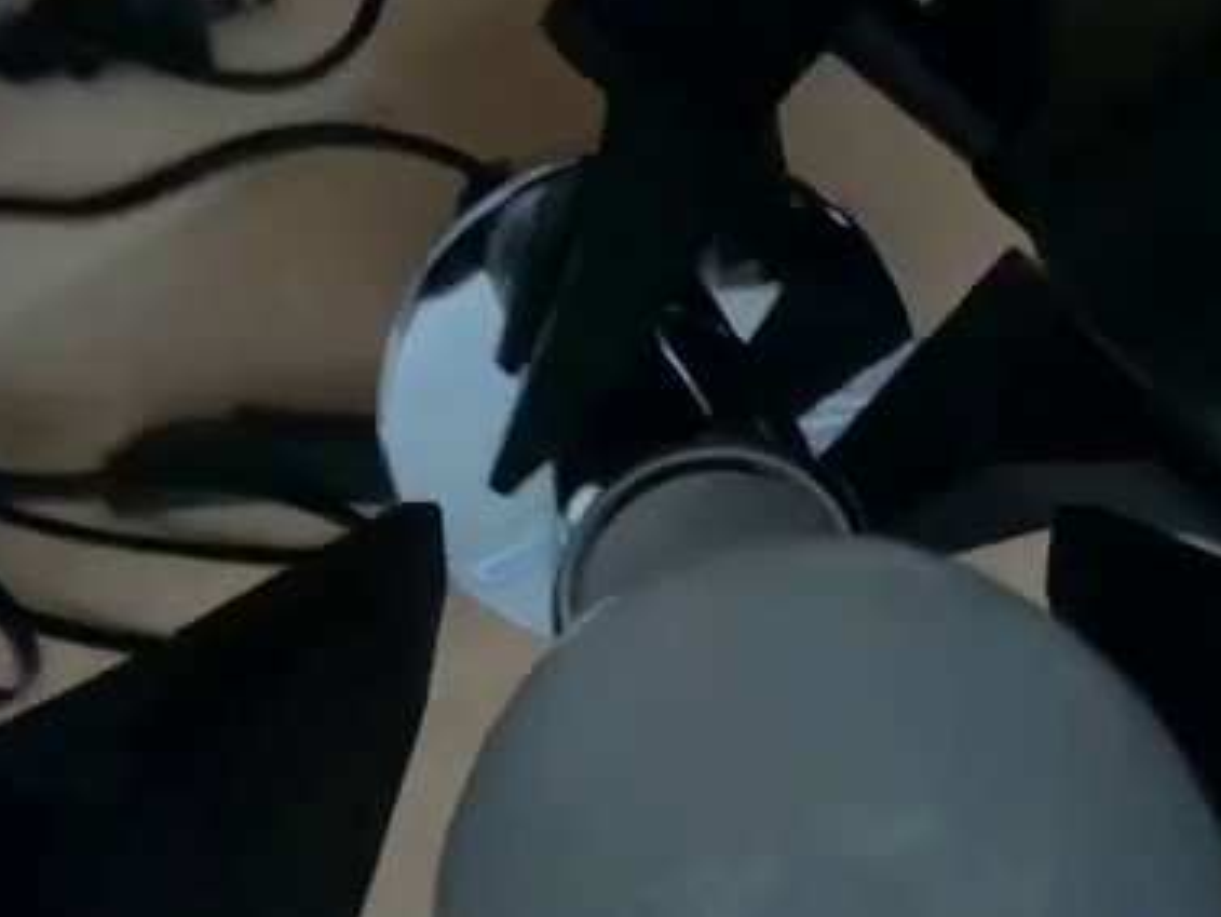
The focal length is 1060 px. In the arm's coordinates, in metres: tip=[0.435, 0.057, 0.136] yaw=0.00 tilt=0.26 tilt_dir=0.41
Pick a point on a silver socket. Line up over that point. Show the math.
Silver socket: pixel (610, 526)
Going straight down, the gripper lands at: (749, 535)
Offset right in the image ≈ -0.011 m
Offset up in the image ≈ -0.006 m
Image right, in the arm's axes = (cos(yaw), sin(yaw)) = (cos(0.00), sin(0.00)) = (1.000, 0.000)
Image up, in the arm's axes = (-sin(yaw), cos(yaw)) = (0.000, 1.000)
Move = offset right · image right + offset up · image up = -0.011 · (1.000, 0.000) + (-0.006) · (0.000, 1.000) = (-0.011, -0.006) m
New position = tip + move = (0.435, 0.057) + (-0.011, -0.006) = (0.424, 0.051) m
Distance to move = √((-0.011)² + (-0.006)²) = 0.013 m
Lined up before moving (within 0.02 m)? 0.013 < 0.02, so yes
